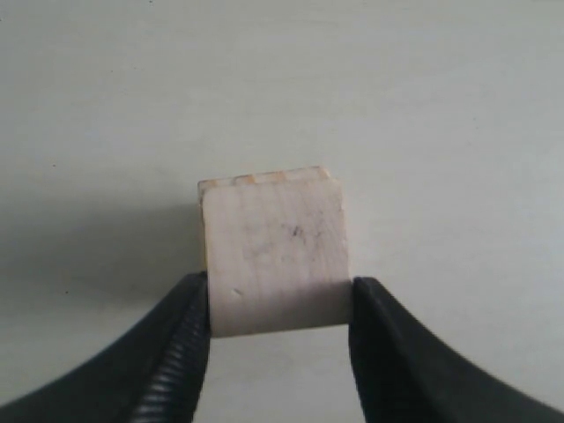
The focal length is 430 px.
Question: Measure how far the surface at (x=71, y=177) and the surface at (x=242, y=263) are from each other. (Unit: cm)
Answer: roughly 27.6 centimeters

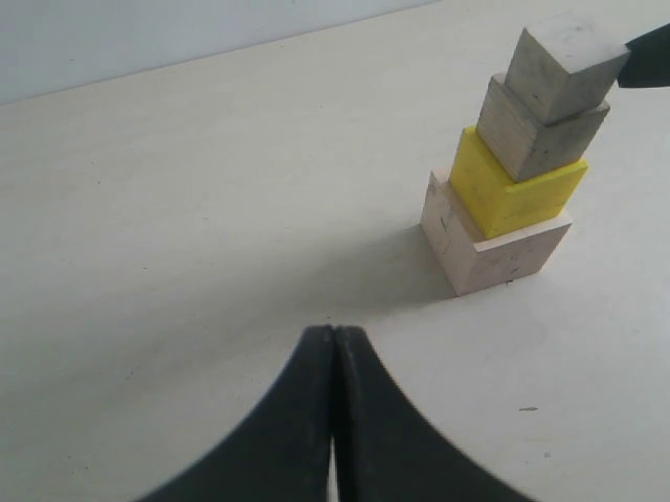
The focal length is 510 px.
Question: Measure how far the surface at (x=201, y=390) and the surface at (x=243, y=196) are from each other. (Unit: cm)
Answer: roughly 18.8 centimeters

